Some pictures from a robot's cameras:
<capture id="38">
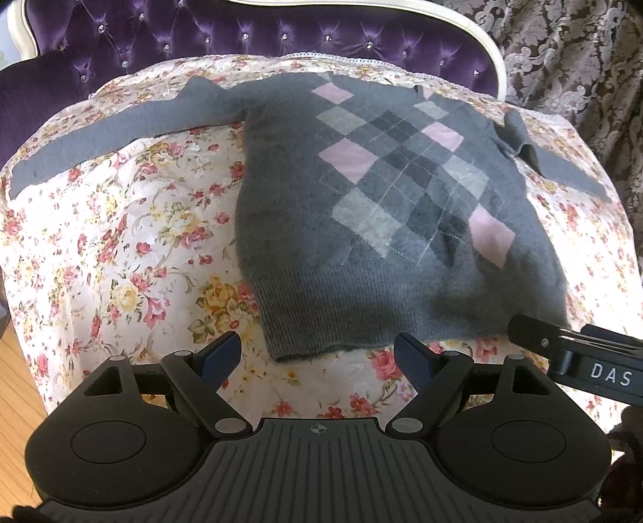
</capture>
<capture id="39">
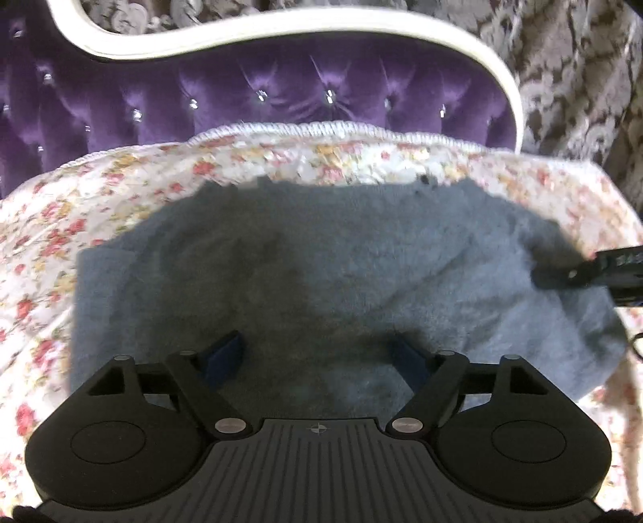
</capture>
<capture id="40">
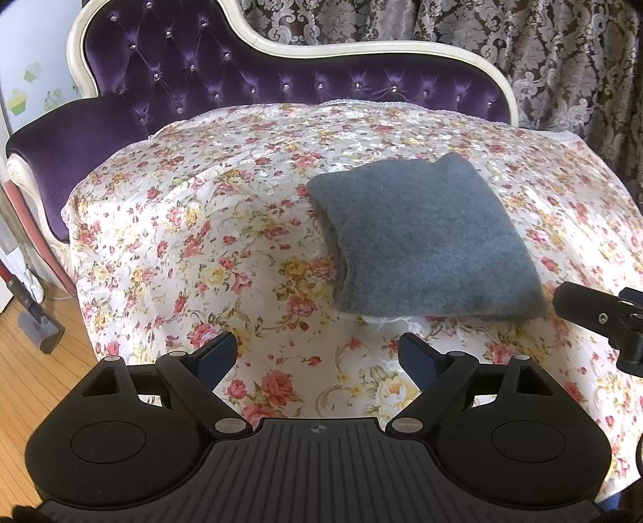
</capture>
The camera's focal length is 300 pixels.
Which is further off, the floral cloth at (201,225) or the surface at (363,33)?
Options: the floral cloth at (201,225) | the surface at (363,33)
the surface at (363,33)
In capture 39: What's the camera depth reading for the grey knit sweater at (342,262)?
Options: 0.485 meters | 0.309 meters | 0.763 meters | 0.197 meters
0.197 meters
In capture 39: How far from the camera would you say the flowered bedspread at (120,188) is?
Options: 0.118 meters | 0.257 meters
0.257 meters
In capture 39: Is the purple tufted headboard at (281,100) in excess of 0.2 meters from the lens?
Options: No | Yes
Yes
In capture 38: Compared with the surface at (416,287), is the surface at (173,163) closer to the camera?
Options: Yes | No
No
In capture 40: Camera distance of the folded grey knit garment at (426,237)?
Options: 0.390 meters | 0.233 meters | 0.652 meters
0.233 meters
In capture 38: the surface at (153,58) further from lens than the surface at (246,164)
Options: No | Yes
Yes
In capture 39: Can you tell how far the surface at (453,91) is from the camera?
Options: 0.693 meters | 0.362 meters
0.362 meters
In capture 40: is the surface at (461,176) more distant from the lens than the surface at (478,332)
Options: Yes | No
Yes
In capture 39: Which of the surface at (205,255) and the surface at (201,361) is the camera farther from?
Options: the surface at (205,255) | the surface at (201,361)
the surface at (205,255)
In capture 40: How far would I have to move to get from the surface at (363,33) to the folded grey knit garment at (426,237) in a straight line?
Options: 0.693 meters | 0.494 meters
0.693 meters
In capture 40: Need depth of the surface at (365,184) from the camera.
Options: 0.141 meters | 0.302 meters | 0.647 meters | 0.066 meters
0.302 meters
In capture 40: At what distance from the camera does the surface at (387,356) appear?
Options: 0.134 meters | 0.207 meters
0.207 meters
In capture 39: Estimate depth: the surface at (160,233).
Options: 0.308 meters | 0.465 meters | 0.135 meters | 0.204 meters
0.204 meters
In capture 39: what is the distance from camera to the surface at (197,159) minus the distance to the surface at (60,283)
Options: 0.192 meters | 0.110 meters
0.110 meters
